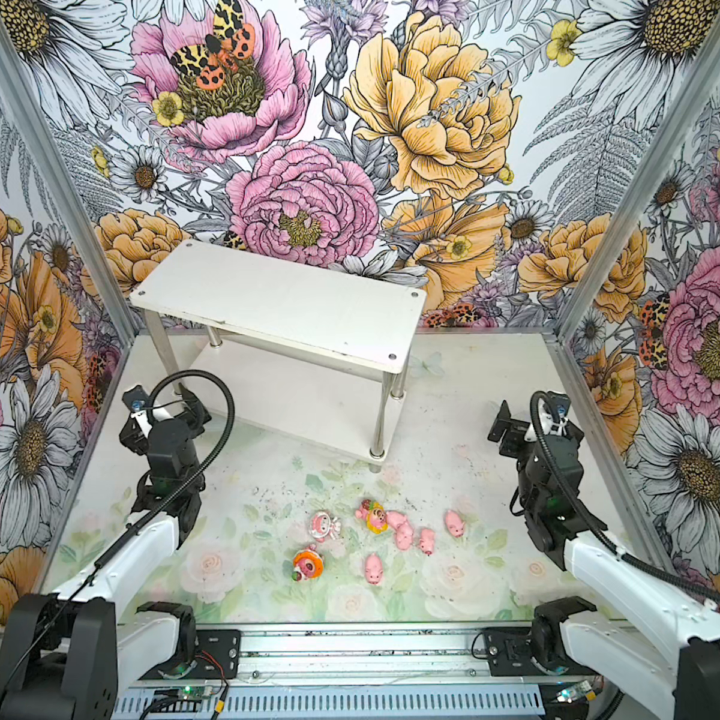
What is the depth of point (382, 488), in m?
0.946
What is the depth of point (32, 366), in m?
0.856
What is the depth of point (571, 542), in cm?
59.3
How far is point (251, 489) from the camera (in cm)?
94.1
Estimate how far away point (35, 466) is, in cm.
86.4
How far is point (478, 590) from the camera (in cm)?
83.2
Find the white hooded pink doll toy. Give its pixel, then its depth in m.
(322, 526), 0.855 m
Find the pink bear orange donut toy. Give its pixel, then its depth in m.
(308, 563), 0.808 m
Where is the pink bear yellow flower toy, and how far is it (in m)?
(375, 513), 0.876 m
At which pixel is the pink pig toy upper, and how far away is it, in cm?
(399, 520), 88.4 cm
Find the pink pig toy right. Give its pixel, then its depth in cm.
(453, 520), 88.5 cm
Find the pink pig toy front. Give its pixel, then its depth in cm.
(374, 565), 82.6 cm
